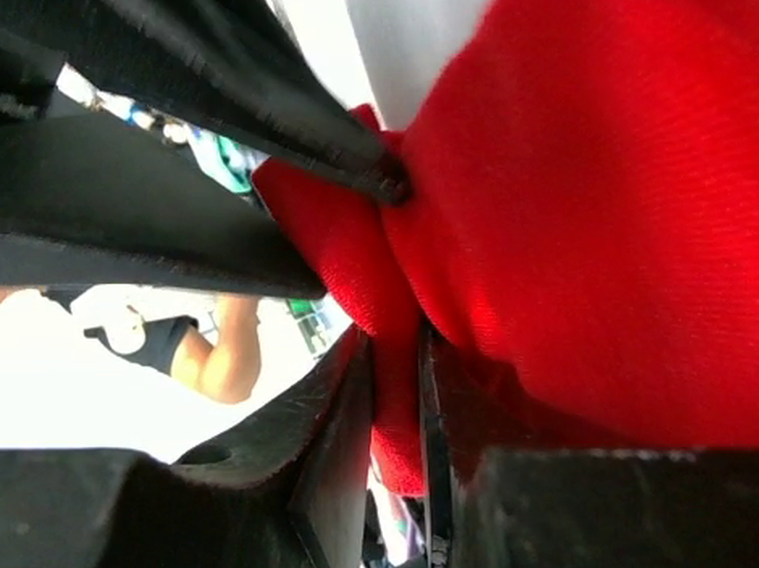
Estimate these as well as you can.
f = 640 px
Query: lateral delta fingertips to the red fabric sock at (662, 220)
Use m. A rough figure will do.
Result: 0.03 m to the right
